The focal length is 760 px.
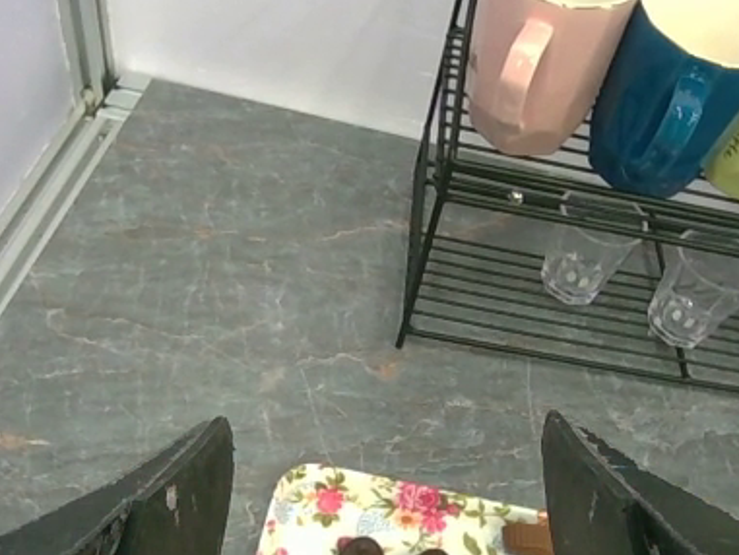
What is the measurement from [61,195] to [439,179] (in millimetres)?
325

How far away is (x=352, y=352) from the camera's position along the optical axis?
1.745ft

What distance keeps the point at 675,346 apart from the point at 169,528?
1.741 feet

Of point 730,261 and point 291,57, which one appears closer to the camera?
point 730,261

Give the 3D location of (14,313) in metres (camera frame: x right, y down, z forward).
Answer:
(-0.238, 0.024, 0.515)

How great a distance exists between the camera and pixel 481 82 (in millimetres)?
437

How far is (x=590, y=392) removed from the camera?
53.8 centimetres

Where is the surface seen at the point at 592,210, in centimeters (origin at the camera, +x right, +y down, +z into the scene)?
(14.9, -4.4, 50.6)

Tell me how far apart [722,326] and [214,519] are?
1.802ft

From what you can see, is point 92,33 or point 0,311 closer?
point 0,311

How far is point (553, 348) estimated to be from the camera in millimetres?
558

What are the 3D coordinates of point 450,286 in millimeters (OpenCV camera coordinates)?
(63, 7, 583)

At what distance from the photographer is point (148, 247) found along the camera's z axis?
1.877 feet

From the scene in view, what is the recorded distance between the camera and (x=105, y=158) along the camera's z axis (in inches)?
24.84

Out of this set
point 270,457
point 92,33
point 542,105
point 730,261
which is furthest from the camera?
point 92,33

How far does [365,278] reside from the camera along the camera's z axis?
58.2cm

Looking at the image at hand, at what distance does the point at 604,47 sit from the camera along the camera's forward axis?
0.40 metres

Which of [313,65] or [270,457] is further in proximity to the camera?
[313,65]

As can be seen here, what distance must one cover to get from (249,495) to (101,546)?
0.38 meters

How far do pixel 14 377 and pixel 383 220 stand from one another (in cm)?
29.8

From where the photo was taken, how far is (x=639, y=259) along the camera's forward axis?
2.085ft

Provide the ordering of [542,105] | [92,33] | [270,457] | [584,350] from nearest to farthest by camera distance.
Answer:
[542,105] < [270,457] < [584,350] < [92,33]

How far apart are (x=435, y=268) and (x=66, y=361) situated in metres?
0.27
